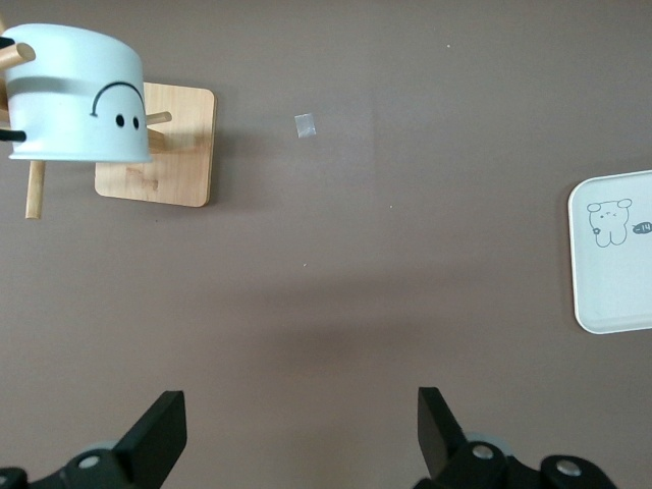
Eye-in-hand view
Q1. What distance is the rack at pixel (168, 153) from the camera at?
(1) 1.05 m (2) 0.53 m
A1. 2

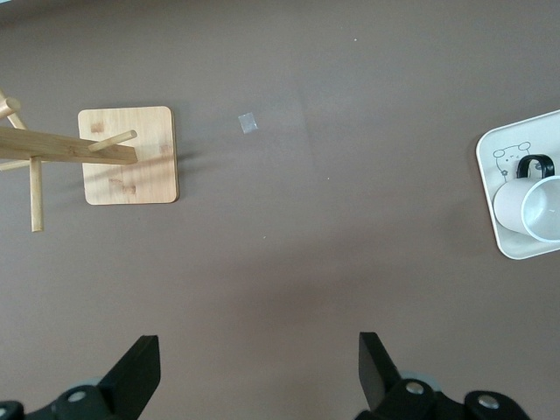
Q2. What distance is point (126, 145) from the camera at?
(1) 0.56 m (2) 1.91 m (3) 1.03 m
A2. 1

